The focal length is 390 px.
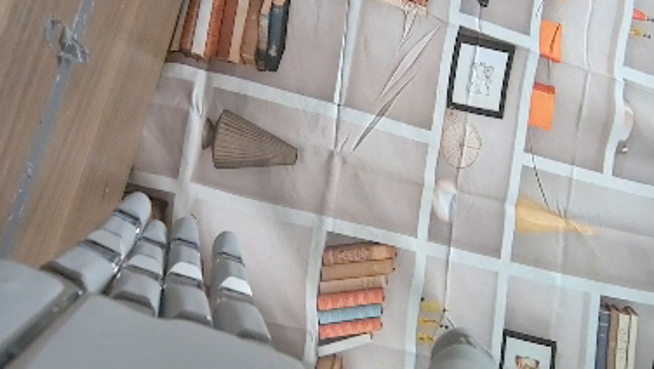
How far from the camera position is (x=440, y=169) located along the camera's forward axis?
0.631 metres

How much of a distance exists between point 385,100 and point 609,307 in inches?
18.59

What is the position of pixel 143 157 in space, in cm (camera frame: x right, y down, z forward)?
(-24.8, -3.5, 49.1)

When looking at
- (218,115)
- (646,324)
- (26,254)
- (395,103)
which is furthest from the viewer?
(646,324)

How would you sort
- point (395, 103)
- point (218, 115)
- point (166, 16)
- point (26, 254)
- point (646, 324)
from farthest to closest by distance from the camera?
1. point (646, 324)
2. point (395, 103)
3. point (218, 115)
4. point (166, 16)
5. point (26, 254)

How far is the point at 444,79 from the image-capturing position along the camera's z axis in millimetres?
649

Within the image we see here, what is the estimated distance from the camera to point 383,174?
60.0 cm

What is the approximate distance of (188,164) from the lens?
50.9cm

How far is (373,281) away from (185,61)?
393 millimetres

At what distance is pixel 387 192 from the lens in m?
0.599

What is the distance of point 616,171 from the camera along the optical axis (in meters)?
0.735

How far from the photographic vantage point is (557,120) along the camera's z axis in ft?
2.320

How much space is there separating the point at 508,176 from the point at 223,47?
466mm

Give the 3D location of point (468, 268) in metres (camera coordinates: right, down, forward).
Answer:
(0.205, 0.120, 0.628)

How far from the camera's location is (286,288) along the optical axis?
52.8 centimetres

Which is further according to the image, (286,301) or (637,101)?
(637,101)

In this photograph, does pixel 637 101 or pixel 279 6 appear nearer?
pixel 279 6

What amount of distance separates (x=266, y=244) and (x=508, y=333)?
0.392 m

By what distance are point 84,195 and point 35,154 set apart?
0.117 meters

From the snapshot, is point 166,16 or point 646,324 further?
point 646,324

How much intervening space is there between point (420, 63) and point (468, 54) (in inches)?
3.19

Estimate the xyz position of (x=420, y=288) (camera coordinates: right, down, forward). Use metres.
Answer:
(0.131, 0.143, 0.598)

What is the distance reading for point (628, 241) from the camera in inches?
28.70
